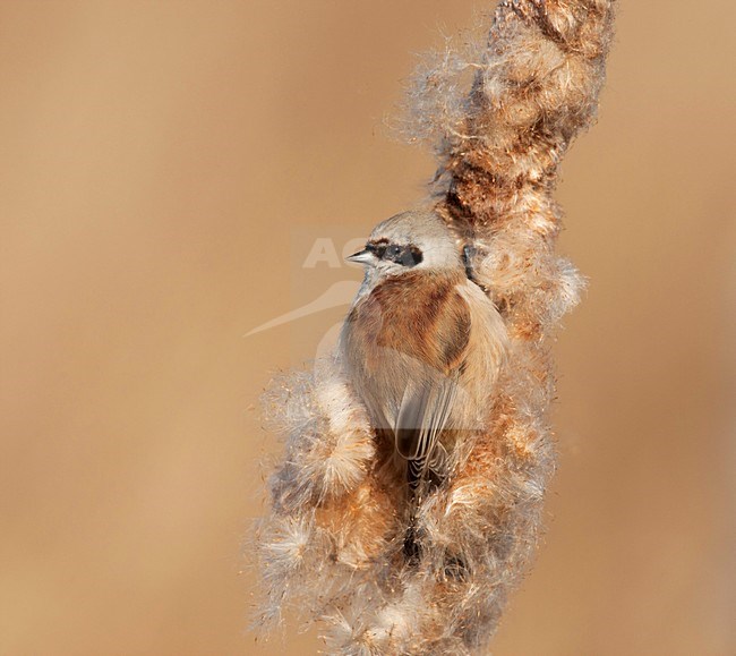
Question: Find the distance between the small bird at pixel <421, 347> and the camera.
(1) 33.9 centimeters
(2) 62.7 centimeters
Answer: (1) 33.9 centimeters

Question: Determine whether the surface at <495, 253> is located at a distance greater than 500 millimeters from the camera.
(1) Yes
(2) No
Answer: (2) No

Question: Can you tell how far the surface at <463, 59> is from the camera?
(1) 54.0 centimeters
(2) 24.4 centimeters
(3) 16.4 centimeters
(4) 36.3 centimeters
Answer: (4) 36.3 centimeters

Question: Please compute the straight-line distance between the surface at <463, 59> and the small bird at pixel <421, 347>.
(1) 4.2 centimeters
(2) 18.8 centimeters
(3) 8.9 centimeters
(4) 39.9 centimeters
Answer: (3) 8.9 centimeters

